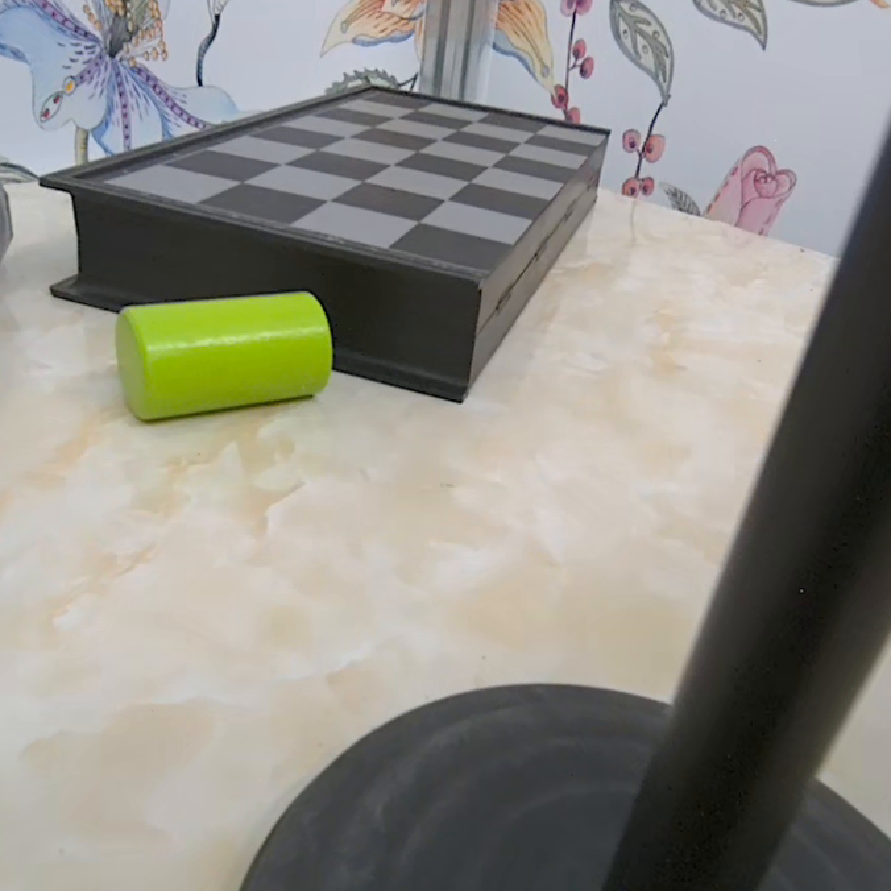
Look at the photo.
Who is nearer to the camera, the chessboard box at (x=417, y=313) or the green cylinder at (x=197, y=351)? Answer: The green cylinder
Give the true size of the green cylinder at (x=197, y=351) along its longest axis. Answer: About 2.4 in
